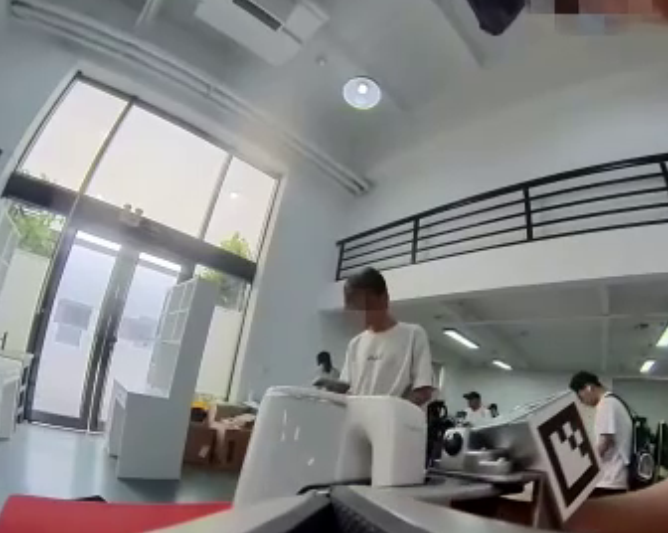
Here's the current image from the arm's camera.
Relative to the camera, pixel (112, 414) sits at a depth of 197.1 centimeters.
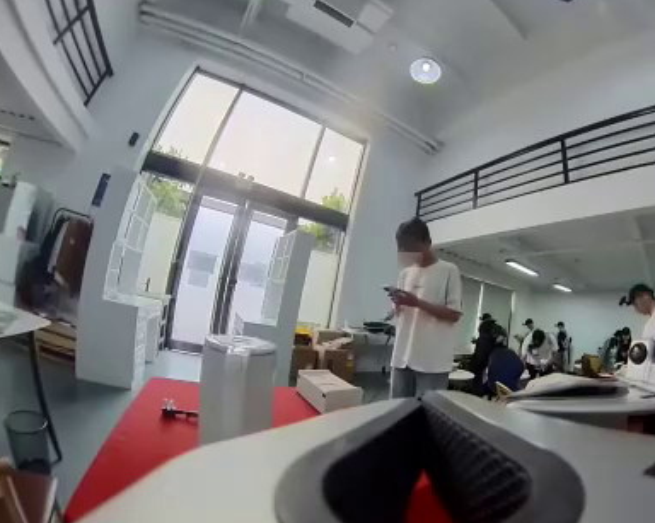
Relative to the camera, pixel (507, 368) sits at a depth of 178.9 centimeters.
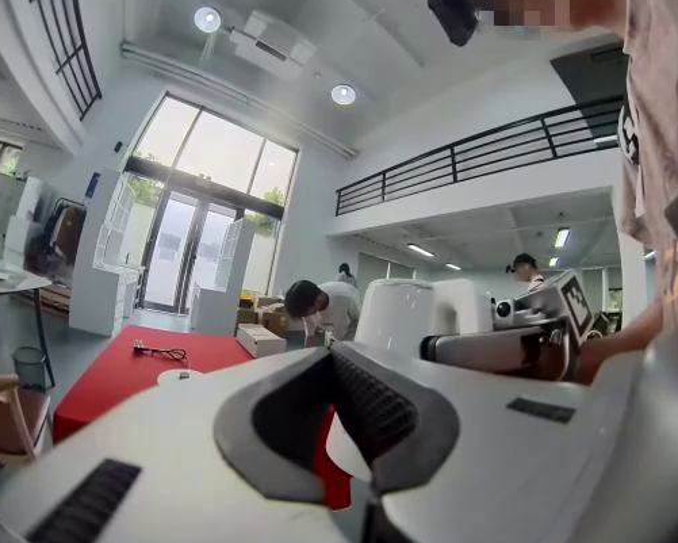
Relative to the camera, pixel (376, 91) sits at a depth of 328.4 centimeters.
